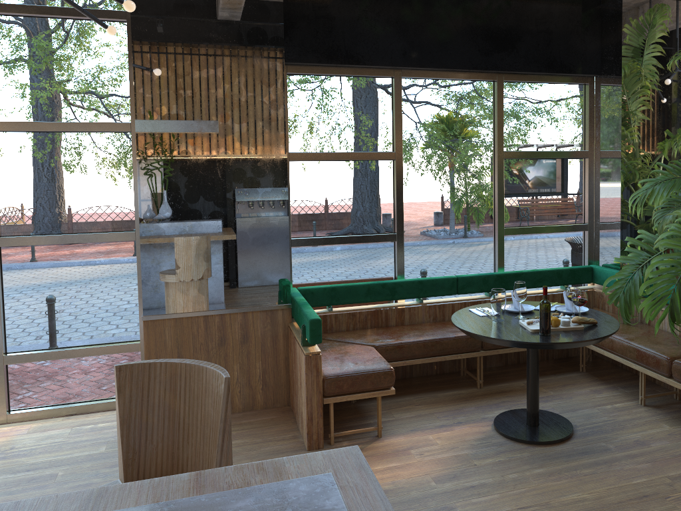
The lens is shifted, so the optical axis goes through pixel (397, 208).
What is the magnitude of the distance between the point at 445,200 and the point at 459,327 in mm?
1672

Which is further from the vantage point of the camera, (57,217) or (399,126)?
(399,126)

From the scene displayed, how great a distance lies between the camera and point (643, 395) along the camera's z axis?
4.35 metres

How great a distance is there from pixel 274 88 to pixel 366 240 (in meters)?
1.48

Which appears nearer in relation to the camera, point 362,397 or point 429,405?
point 362,397

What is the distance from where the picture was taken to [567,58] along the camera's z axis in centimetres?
540

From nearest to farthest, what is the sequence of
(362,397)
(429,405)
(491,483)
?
(491,483) → (362,397) → (429,405)

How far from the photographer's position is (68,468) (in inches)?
141

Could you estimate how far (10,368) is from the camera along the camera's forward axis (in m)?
4.28

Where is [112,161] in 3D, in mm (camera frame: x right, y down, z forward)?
(-2126, -351, 4417)

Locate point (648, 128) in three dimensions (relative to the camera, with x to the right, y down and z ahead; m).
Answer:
(2.29, -0.73, 5.37)

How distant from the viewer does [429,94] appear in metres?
5.16

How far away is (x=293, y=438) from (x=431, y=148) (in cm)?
261

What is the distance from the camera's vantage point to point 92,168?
14.4 feet

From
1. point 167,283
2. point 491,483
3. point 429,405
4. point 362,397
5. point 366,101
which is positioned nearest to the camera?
point 491,483

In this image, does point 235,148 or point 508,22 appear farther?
point 508,22

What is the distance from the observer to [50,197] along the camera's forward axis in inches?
169

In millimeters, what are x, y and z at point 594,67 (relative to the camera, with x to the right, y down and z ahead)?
(1841, -1309, 5495)

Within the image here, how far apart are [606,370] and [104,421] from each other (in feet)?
13.2

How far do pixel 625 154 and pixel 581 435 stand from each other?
257 centimetres

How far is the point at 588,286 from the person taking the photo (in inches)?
222

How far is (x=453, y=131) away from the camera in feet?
17.2

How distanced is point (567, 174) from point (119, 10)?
4062 millimetres
